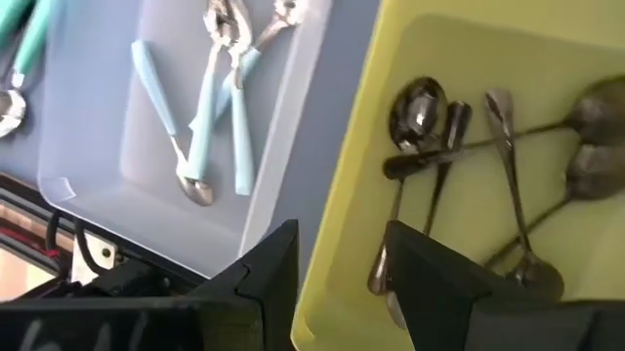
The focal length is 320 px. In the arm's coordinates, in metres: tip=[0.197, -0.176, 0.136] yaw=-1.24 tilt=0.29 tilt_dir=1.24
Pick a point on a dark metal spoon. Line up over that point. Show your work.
Dark metal spoon: pixel (534, 274)
Going straight down, the gripper lands at: (371, 172)
Error right in the image ≈ 0.118 m
Error up in the image ≈ -0.068 m
Image right, in the arm's axes = (cos(yaw), sin(yaw)) = (cos(-1.24), sin(-1.24)) = (0.325, -0.946)
Image up, in the arm's axes = (-sin(yaw), cos(yaw)) = (0.946, 0.325)
Move = error right * image right + error up * image up = 0.118 * (0.325, -0.946) + (-0.068) * (0.946, 0.325) = (-0.026, -0.134) m
Goal = tip + move = (0.197, -0.176) + (-0.026, -0.134) = (0.171, -0.310) m
Length of the move = sqrt((-0.026)^2 + (-0.134)^2) = 0.136 m
Lined up before the move (within 0.02 m)? 0.136 >= 0.02, so no
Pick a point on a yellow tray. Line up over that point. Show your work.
Yellow tray: pixel (532, 47)
Going straight down, the gripper lands at: (371, 172)
Error right in the image ≈ 0.103 m
Error up in the image ≈ 0.087 m
Image right, in the arm's axes = (cos(yaw), sin(yaw)) = (cos(-1.24), sin(-1.24)) = (0.325, -0.946)
Image up, in the arm's axes = (-sin(yaw), cos(yaw)) = (0.946, 0.325)
Move = error right * image right + error up * image up = 0.103 * (0.325, -0.946) + 0.087 * (0.946, 0.325) = (0.116, -0.069) m
Goal = tip + move = (0.197, -0.176) + (0.116, -0.069) = (0.313, -0.245) m
Length of the move = sqrt(0.116^2 + (-0.069)^2) = 0.135 m
Lined up before the move (within 0.02 m)? 0.135 >= 0.02, so no
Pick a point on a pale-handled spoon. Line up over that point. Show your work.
Pale-handled spoon: pixel (198, 191)
Going straight down, the gripper lands at: (371, 172)
Error right in the image ≈ -0.157 m
Error up in the image ≈ -0.024 m
Image right, in the arm's axes = (cos(yaw), sin(yaw)) = (cos(-1.24), sin(-1.24)) = (0.325, -0.946)
Image up, in the arm's axes = (-sin(yaw), cos(yaw)) = (0.946, 0.325)
Move = error right * image right + error up * image up = -0.157 * (0.325, -0.946) + (-0.024) * (0.946, 0.325) = (-0.074, 0.141) m
Goal = tip + move = (0.197, -0.176) + (-0.074, 0.141) = (0.123, -0.035) m
Length of the move = sqrt((-0.074)^2 + 0.141^2) = 0.159 m
Lined up before the move (within 0.02 m)? 0.159 >= 0.02, so no
